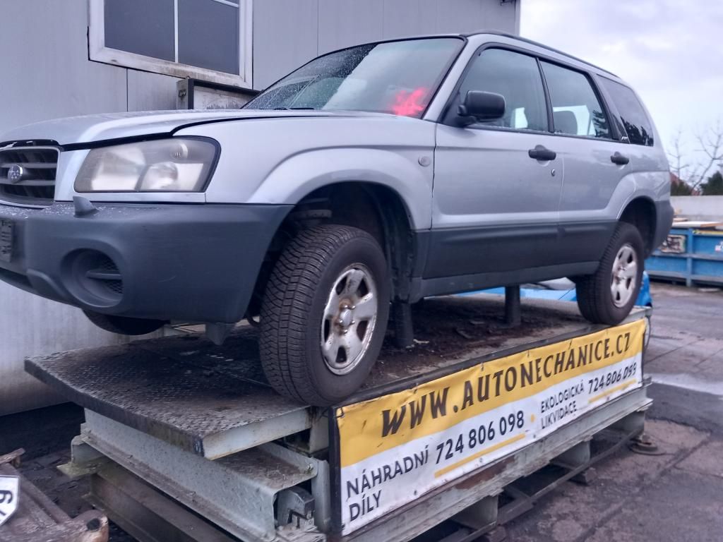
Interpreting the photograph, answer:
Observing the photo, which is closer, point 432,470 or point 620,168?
point 432,470

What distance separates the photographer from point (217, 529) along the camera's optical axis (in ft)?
8.43

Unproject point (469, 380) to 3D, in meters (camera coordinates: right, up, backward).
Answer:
(0.49, -0.50, -2.97)

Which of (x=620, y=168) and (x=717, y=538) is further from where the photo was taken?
(x=620, y=168)

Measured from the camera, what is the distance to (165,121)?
220 centimetres

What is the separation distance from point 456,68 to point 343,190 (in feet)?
2.82

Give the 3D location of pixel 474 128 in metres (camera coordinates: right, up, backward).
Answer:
(0.52, 0.66, -3.07)

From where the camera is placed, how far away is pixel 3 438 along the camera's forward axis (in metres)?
4.48

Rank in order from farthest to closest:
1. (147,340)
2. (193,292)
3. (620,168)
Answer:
(620,168), (147,340), (193,292)

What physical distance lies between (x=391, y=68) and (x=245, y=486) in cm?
201

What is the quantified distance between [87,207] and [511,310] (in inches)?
110

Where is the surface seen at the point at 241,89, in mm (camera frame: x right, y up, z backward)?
(-1020, 1540, -5578)

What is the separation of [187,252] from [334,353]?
68cm

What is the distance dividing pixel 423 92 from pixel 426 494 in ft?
5.77

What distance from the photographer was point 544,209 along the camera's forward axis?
3.48m

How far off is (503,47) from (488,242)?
3.49ft

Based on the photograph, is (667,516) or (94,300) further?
(667,516)

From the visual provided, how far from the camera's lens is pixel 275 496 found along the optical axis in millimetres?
2242

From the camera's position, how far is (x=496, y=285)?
334 centimetres

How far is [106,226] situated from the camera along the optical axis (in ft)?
6.70

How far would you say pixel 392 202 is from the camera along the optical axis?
9.08ft

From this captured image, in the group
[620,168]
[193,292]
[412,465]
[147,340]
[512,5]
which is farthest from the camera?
[512,5]

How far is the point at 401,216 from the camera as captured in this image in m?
2.79
